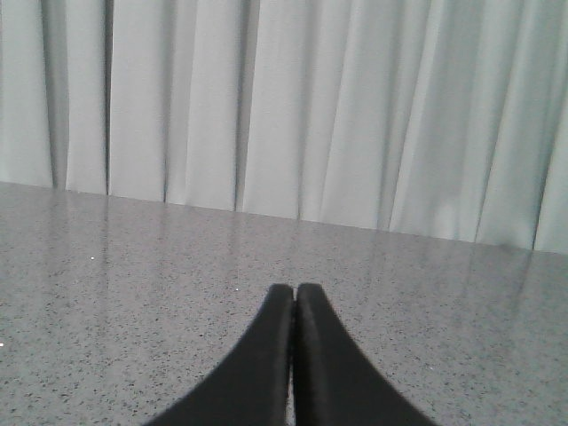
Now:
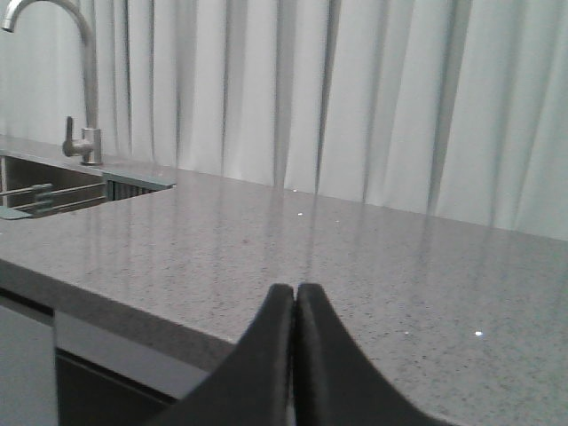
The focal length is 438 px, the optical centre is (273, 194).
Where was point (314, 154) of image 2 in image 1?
[97, 165]
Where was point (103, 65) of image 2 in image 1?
out of view
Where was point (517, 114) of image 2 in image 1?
[316, 113]
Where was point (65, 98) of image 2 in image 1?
out of view
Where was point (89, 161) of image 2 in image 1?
out of view
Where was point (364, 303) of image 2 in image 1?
[61, 409]
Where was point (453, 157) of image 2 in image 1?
[254, 163]
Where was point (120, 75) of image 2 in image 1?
out of view
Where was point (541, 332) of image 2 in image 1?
hidden
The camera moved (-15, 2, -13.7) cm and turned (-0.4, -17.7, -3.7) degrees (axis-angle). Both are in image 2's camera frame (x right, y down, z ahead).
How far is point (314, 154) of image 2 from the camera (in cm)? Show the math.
Match in image 1: (97, 165)
Lens distortion: small
Corrected for the turn = (97, 165) rotated by (0.4, 17.7, 3.7) degrees = (243, 158)
Disparity in x = 243 − 314 = -71 px
Pixels from centre = 243 − 273 = -30 px
Depth = (focal length × move right − pixels from centre × move ahead) ÷ disparity = (438 × (-15) − (-30) × (-13.7)) ÷ (-71) = (-6570 − 411) ÷ (-71) = -6981 ÷ (-71) = 98.3 cm
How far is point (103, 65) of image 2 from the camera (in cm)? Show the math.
Match in image 1: out of view, so can't triangulate
Estimated depth ≈ 124.1 cm
